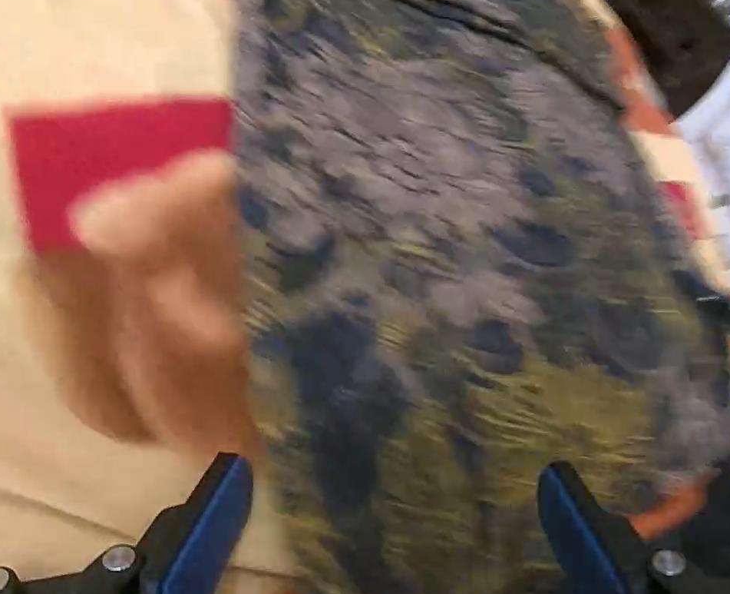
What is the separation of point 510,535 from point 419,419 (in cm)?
5.3

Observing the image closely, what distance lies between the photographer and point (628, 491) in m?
0.181

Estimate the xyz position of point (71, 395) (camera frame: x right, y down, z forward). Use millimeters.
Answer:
(-74, 23, 100)

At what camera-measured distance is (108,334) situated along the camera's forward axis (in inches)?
4.42

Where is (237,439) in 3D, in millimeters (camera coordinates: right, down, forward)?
(-34, 37, 118)

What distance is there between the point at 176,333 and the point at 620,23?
148.3 centimetres

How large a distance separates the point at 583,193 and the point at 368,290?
0.196 metres

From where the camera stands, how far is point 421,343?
0.161 m

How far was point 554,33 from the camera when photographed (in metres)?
0.388

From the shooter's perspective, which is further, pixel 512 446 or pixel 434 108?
pixel 434 108

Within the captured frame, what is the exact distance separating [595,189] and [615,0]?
125.5cm

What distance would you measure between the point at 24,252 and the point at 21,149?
4.0 cm

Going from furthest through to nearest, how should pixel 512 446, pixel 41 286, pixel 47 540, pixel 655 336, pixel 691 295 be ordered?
pixel 691 295 → pixel 655 336 → pixel 512 446 → pixel 41 286 → pixel 47 540

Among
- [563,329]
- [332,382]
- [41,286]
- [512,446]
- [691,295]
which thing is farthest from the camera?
[691,295]

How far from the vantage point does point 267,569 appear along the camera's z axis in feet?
0.341

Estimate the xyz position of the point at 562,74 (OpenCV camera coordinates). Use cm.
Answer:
(17.6, -20.8, 37.0)

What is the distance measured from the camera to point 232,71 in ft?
0.581

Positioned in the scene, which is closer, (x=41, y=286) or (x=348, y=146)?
(x=41, y=286)

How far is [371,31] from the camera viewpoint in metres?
0.244

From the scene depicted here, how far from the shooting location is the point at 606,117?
1.309 feet

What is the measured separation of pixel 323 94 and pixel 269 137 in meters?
0.043

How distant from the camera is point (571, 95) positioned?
36.2 cm

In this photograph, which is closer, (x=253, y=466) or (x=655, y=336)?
(x=253, y=466)
